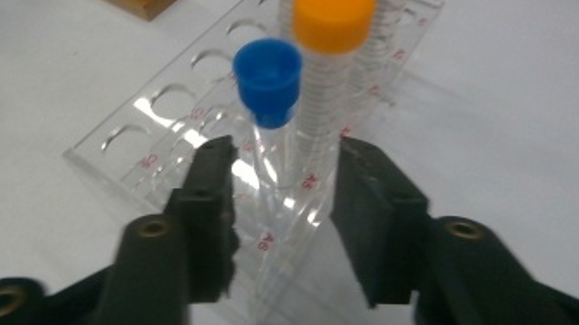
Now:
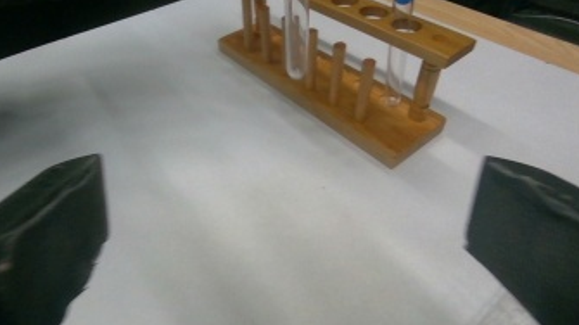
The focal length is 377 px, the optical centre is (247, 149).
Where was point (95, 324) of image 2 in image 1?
out of view
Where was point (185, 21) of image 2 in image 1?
out of view
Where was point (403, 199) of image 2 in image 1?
[157, 47]
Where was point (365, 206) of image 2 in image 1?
[117, 62]
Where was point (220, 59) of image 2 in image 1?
out of view
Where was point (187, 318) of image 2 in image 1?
out of view
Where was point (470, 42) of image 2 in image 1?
out of view
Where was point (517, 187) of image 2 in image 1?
on the gripper
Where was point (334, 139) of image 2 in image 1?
[92, 4]
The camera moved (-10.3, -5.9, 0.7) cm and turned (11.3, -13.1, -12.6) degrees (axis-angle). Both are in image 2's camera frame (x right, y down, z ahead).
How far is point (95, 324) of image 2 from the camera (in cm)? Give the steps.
Same point in image 1: out of view, so can't triangulate
Depth ~ 22.1 cm
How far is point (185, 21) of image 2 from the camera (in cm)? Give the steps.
Same point in image 1: out of view, so can't triangulate
Depth ~ 49.1 cm
